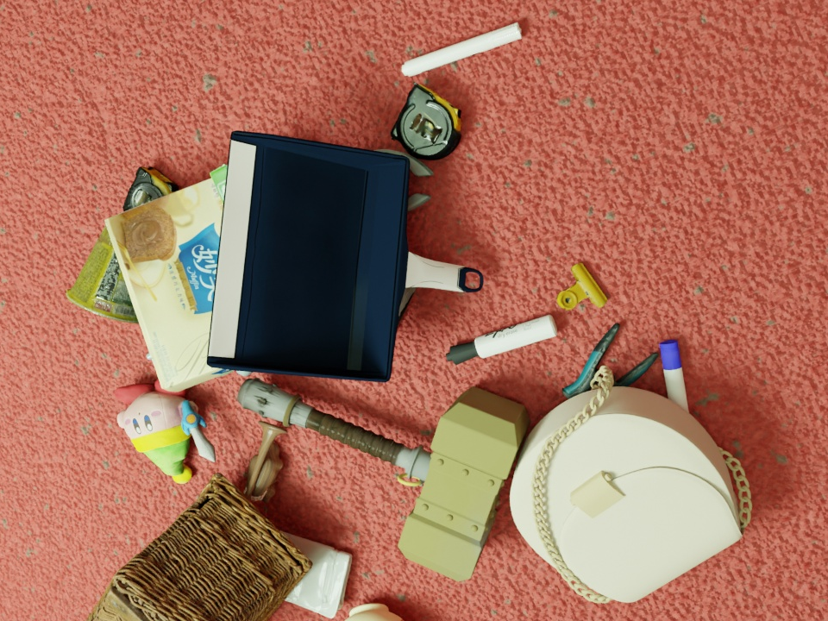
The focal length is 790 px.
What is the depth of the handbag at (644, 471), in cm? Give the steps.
Opposite edges: (549, 413), (697, 565)
Physical span ≈ 22.2 cm
Span in the image = √((697 - 549)² + (565 - 413)²) = 212 px
Distance = focal length · physical span / span in the image = 790 · 22.2 / 212 = 82.7 cm
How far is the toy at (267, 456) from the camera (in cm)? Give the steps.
Opposite edges: (276, 425), (256, 501)
Physical span ≈ 9.7 cm
Span in the image = √((276 - 256)² + (501 - 425)²) = 79 px
Distance = focal length · physical span / span in the image = 790 · 9.7 / 79 = 97.0 cm
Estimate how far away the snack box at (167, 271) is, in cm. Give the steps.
Opposite edges: (162, 197), (219, 376)
Physical span ≈ 21.1 cm
Span in the image = √((219 - 162)² + (376 - 197)²) = 188 px
Distance = focal length · physical span / span in the image = 790 · 21.1 / 188 = 88.7 cm
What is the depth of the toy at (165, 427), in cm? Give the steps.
Opposite edges: (123, 386), (189, 480)
Physical span ≈ 14.5 cm
Span in the image = √((189 - 123)² + (480 - 386)²) = 115 px
Distance = focal length · physical span / span in the image = 790 · 14.5 / 115 = 99.6 cm
